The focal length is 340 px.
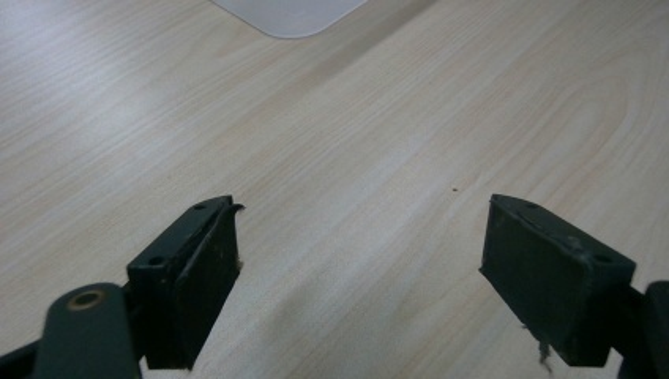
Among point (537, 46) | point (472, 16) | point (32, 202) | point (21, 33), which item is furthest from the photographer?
point (21, 33)

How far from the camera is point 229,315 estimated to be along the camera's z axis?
0.407 feet

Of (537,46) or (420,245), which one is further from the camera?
(537,46)

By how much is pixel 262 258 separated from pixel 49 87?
18.4 cm

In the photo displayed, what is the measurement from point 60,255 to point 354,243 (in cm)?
12.3

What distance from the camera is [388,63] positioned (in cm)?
19.6

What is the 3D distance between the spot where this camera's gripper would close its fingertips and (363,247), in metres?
0.03

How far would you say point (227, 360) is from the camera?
11.6cm

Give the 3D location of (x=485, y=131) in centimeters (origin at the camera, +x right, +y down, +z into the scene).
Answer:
(7.3, -2.7, 16.3)

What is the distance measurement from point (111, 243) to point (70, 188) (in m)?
0.04

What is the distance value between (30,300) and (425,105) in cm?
19.1

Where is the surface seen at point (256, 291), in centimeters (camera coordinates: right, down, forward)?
(-2.9, 3.8, 12.8)

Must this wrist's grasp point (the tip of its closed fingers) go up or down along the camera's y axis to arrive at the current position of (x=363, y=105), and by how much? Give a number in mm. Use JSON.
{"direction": "up", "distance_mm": 50}

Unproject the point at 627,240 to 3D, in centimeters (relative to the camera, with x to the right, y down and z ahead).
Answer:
(11.1, 2.0, 12.8)

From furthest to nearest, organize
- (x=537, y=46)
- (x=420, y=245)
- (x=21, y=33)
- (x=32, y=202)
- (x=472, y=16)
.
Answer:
(x=21, y=33) > (x=472, y=16) > (x=537, y=46) > (x=32, y=202) > (x=420, y=245)

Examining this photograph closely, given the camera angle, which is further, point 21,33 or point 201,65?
point 21,33

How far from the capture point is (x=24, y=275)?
138mm

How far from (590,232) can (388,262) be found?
0.260 feet

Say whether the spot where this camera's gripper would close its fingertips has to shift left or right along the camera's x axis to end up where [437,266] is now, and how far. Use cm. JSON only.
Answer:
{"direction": "right", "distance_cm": 2.9}

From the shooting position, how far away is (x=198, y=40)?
22.4cm

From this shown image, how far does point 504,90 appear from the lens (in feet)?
0.58

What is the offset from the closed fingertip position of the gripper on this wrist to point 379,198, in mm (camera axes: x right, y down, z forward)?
(9, -3, 34)

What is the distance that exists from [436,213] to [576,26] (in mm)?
161

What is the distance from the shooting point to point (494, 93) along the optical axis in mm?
176

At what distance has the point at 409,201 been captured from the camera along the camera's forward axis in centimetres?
14.5

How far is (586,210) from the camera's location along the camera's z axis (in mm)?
136

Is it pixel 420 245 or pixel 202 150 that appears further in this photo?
pixel 202 150
